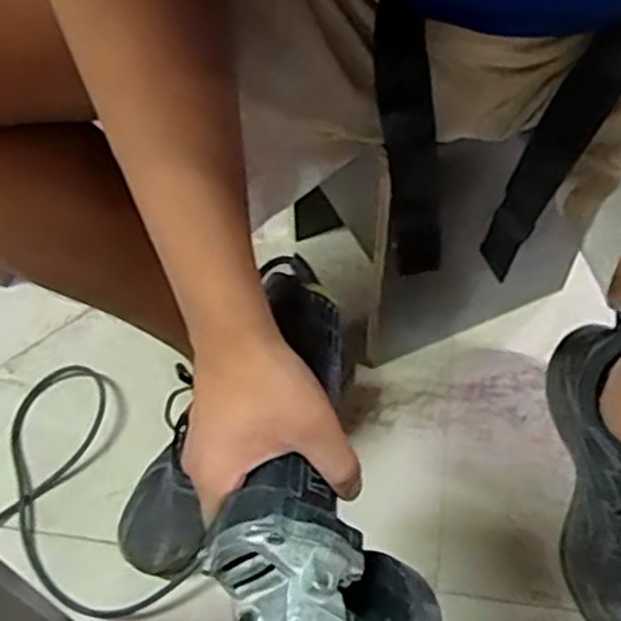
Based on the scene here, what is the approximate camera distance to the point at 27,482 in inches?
29.91

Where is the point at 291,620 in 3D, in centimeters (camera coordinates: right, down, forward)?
(-0.9, 14.9, 36.5)

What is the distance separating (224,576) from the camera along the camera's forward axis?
39.2 cm

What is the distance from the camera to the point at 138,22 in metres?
0.369

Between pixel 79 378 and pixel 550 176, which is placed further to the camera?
pixel 79 378

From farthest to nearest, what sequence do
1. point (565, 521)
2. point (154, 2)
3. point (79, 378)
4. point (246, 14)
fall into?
point (79, 378)
point (565, 521)
point (246, 14)
point (154, 2)

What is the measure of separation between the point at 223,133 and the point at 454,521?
475mm

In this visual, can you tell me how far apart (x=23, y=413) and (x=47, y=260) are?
356 mm

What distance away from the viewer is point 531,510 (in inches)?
28.80

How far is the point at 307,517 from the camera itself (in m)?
0.386

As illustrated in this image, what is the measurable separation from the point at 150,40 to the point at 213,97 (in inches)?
1.60

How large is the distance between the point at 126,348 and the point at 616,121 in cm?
57.1

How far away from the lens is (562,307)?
34.18 inches

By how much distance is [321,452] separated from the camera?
411mm

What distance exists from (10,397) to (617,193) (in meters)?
0.639

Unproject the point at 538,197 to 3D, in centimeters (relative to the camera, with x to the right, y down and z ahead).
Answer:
(14.3, -7.0, 49.6)

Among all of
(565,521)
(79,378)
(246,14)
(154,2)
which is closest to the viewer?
(154,2)

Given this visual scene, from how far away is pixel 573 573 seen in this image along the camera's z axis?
681 millimetres

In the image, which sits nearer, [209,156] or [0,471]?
[209,156]

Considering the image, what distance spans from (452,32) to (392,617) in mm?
307

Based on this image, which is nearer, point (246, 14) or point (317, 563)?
point (317, 563)

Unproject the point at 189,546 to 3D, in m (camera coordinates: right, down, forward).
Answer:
(-0.107, 0.209, 0.675)

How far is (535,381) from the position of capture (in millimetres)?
819
